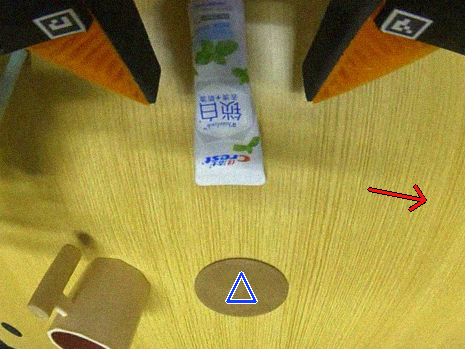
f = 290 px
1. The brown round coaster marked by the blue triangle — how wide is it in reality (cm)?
About 8.4 cm.
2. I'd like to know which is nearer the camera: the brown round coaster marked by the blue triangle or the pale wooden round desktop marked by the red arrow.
The pale wooden round desktop.
